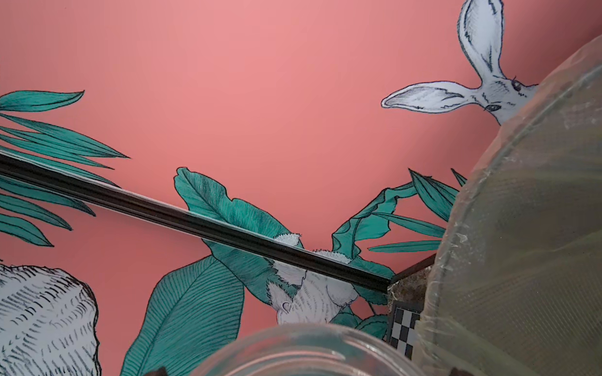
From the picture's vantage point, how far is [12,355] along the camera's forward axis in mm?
538

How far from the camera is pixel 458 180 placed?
526mm

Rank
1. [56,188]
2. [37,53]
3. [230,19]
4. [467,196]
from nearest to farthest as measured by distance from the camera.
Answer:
[467,196], [230,19], [37,53], [56,188]

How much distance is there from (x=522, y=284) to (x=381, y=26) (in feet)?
0.920

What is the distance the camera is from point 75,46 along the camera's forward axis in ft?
1.510

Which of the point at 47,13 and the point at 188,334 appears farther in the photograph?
the point at 188,334

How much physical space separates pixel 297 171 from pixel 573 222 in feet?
1.362

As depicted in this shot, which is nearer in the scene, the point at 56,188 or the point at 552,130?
the point at 552,130

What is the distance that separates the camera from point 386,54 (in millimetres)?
394

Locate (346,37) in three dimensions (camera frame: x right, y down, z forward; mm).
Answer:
(53, -163, 387)

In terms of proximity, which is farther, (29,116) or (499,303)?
(29,116)

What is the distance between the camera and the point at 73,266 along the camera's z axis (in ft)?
2.074

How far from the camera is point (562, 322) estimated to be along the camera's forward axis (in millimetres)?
233

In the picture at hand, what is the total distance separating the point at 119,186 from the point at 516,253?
0.719m

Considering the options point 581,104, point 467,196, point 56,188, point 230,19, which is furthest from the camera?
point 56,188

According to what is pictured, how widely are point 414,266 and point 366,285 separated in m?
0.139

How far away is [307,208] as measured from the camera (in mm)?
658

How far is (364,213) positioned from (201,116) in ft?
1.124

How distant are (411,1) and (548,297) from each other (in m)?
0.286

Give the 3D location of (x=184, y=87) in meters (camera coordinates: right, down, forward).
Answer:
(-0.170, -0.136, 0.481)

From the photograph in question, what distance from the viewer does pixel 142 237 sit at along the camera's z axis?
704mm

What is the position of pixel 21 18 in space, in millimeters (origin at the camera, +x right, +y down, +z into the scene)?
(-371, -209, 441)

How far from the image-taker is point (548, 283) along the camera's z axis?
22.9cm
